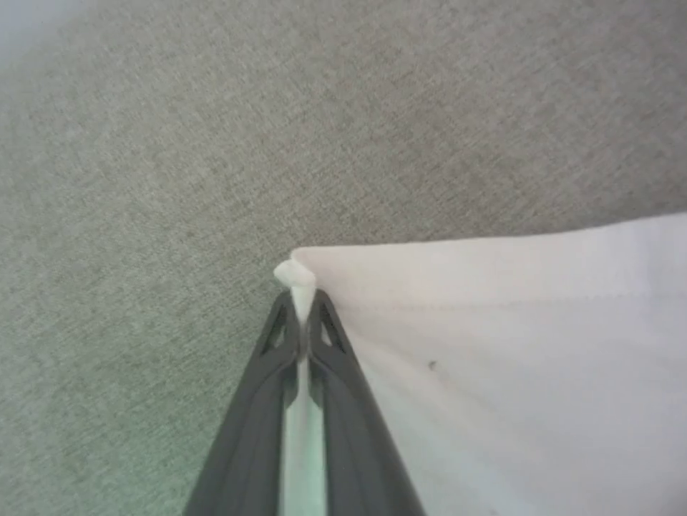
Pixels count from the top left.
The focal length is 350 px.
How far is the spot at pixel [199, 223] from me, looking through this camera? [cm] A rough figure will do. I'd estimate 11 cm.
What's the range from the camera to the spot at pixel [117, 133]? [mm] 119 mm or so.
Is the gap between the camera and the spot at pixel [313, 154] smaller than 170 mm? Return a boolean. true
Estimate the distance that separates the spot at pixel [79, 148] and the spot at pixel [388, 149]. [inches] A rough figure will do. About 4 in apart.
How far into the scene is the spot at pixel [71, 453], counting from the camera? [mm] That's 102 mm.
